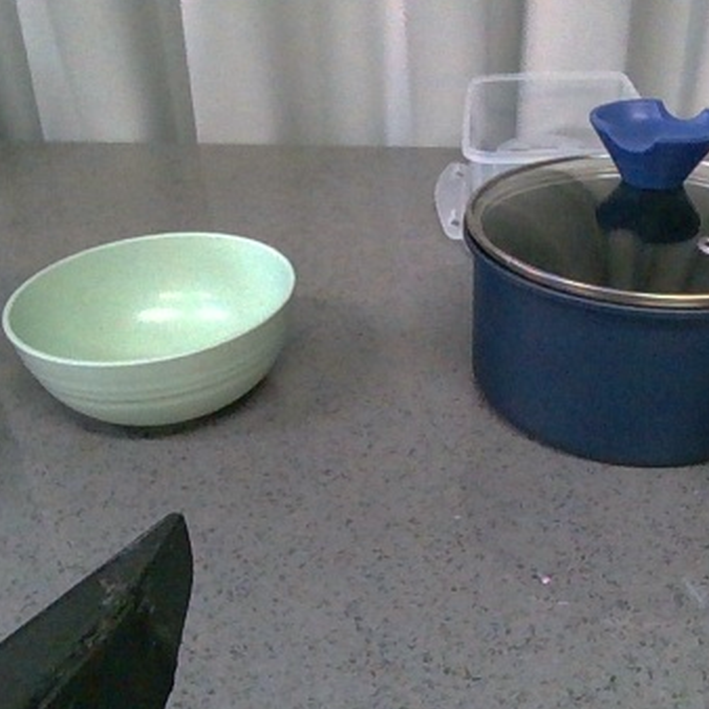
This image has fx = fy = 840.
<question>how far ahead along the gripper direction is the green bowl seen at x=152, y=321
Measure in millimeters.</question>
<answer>322 mm</answer>
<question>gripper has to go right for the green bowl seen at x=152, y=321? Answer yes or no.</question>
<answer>No</answer>
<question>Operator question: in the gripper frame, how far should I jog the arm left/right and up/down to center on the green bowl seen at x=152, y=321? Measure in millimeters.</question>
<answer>Left: 172 mm, then down: 144 mm</answer>
